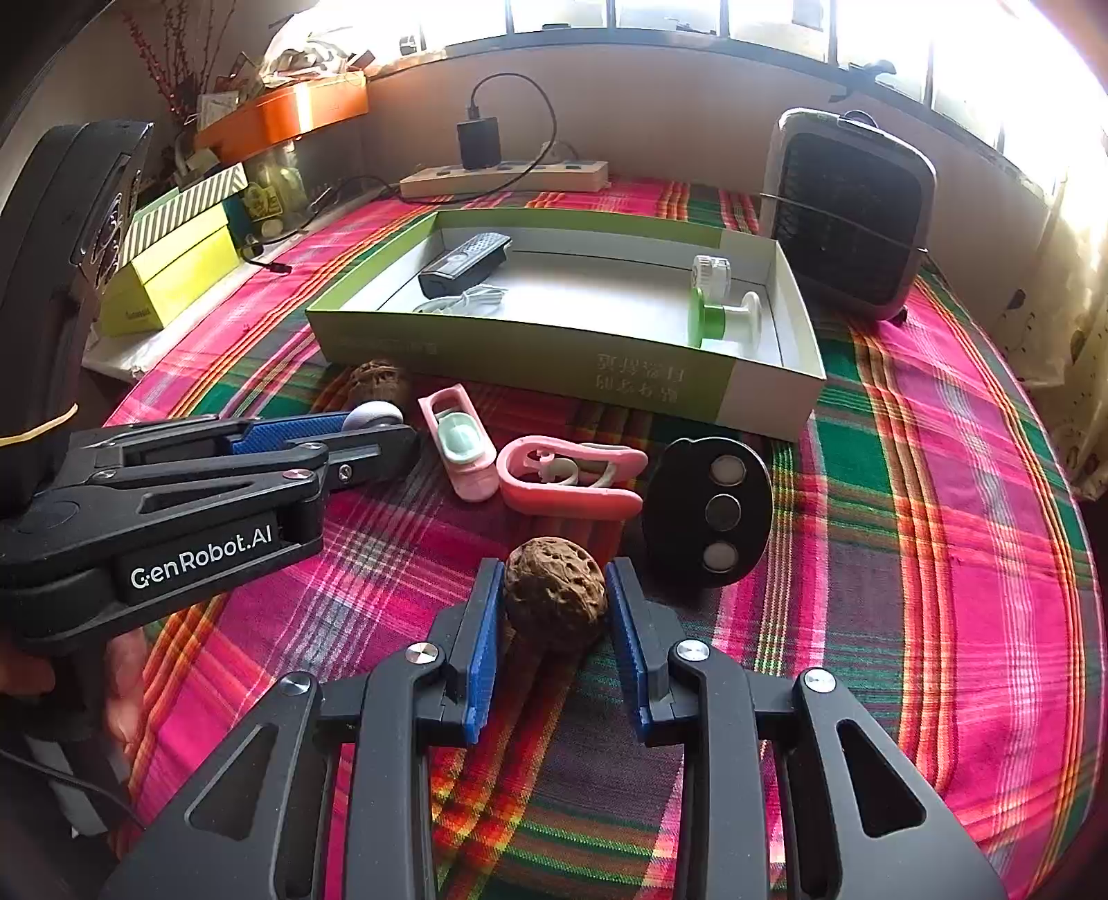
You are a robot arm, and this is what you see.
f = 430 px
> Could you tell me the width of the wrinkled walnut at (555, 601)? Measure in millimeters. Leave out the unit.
26
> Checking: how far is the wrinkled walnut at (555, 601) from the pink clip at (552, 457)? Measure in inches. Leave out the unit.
2.1
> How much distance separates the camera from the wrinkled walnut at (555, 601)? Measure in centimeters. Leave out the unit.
10.0
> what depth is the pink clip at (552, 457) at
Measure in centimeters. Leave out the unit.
14.0
